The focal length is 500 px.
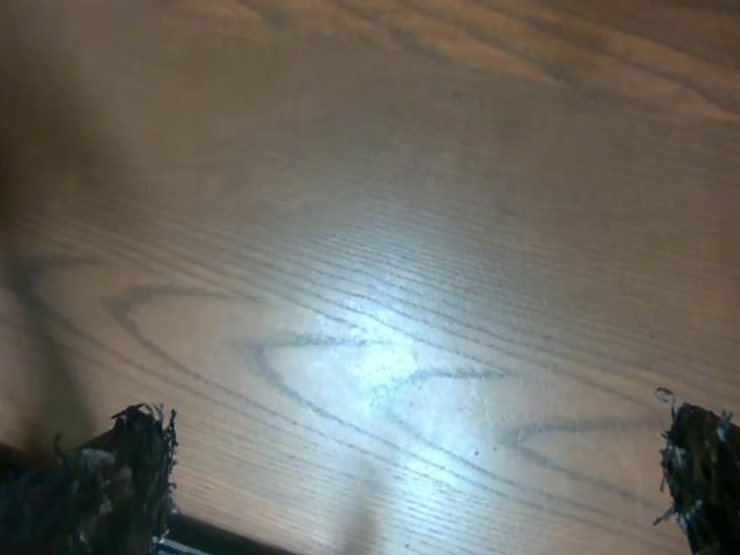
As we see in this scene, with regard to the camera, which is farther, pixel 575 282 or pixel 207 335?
pixel 207 335

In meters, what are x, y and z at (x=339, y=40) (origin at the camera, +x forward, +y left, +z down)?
(0.302, 0.018, -0.143)

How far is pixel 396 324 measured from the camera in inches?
13.20

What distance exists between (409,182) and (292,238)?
8.8cm

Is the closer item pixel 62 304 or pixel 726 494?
pixel 726 494

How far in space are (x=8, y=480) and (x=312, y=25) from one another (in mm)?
435

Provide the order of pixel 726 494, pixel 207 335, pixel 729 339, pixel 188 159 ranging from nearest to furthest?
pixel 726 494 → pixel 729 339 → pixel 188 159 → pixel 207 335

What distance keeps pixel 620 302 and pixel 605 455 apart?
0.346 ft

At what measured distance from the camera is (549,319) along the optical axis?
30.9cm

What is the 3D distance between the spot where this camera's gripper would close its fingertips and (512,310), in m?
0.235

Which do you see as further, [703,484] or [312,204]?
[312,204]

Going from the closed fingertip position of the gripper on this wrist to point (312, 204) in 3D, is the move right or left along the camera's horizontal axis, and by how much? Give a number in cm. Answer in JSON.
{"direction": "left", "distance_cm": 4.4}

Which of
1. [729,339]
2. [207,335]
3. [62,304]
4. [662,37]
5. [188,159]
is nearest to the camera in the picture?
[662,37]

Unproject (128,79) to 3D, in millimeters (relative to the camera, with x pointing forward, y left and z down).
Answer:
(342, 160, -132)

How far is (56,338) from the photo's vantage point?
1.343ft

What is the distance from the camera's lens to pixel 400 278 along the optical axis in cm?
32.7

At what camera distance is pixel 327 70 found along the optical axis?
0.308 meters

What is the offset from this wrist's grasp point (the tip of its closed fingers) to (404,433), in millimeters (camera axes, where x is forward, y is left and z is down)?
(259, -19, 76)

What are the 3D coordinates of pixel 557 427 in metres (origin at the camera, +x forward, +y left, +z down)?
(0.324, -0.125, 0.100)

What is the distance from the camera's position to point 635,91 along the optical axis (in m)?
0.267

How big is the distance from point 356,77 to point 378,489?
0.938 ft

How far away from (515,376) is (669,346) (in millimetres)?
96

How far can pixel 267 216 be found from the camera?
1.116ft

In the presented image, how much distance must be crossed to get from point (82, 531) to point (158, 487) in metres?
0.019

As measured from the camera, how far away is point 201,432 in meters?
0.397

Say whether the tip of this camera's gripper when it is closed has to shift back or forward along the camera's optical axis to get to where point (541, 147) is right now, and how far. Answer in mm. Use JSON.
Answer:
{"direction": "forward", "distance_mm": 192}

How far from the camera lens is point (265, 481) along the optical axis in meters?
0.393
